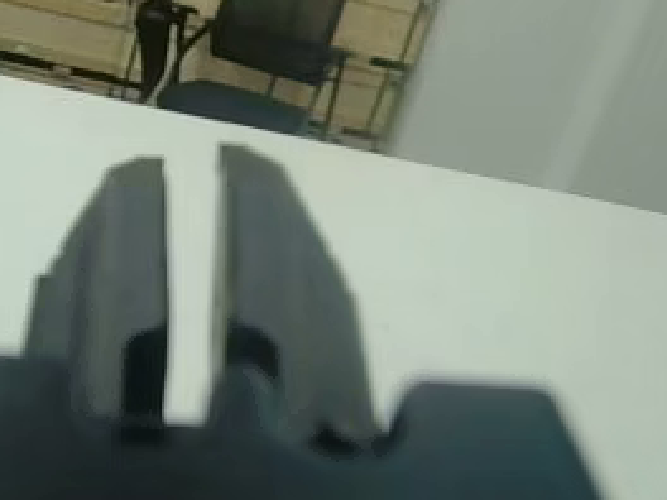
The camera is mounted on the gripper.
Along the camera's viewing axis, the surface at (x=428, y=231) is 0.54 meters out.
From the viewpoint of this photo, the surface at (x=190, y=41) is 2.20 meters away.
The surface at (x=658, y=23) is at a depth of 2.82 meters.
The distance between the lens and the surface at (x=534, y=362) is 0.38 meters.
